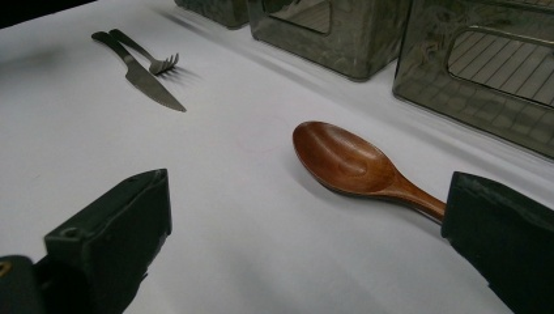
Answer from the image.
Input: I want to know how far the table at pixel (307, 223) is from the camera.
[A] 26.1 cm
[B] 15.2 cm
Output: B
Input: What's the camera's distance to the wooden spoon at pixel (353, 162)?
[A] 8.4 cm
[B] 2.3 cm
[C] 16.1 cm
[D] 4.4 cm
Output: C
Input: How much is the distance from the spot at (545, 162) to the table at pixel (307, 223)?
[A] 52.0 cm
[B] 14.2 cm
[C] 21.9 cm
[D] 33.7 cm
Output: B
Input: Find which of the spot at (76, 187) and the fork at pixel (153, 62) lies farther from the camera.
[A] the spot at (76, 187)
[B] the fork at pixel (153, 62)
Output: B
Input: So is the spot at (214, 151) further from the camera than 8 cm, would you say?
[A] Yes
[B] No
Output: A
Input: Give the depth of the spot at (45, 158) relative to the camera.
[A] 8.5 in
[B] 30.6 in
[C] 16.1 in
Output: A
